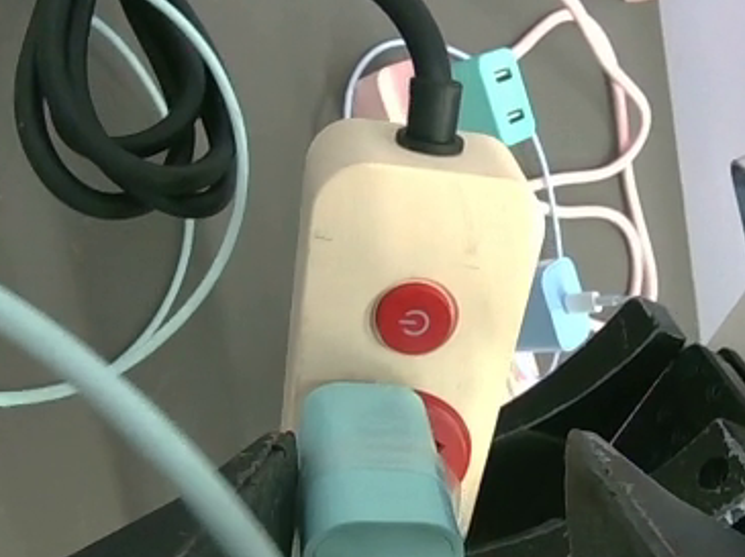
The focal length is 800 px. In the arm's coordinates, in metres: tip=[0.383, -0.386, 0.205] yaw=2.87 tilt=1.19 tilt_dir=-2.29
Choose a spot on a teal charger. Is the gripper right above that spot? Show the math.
Teal charger: at (380, 531)
Going straight down, the gripper lands at: (52, 447)
Gap right in the image ≈ -0.021 m (measured in the arm's xy plane; from this camera angle, the point appears right of the landing spot)
Gap up in the image ≈ -0.013 m
Image right, in the arm's axes = (cos(yaw), sin(yaw)) = (cos(2.87), sin(2.87)) = (-0.963, 0.268)
Image up, in the arm's axes = (-sin(yaw), cos(yaw)) = (-0.268, -0.963)
Move = gap right × image right + gap up × image up = -0.021 × (-0.963, 0.268) + (-0.013) × (-0.268, -0.963) = (0.024, 0.007) m
New position = tip + move = (0.383, -0.386) + (0.024, 0.007) = (0.407, -0.379) m
Distance to move = √(0.024² + 0.007²) = 0.025 m
Lined up (within 0.02 m)? 0.025 ≥ 0.02, so no
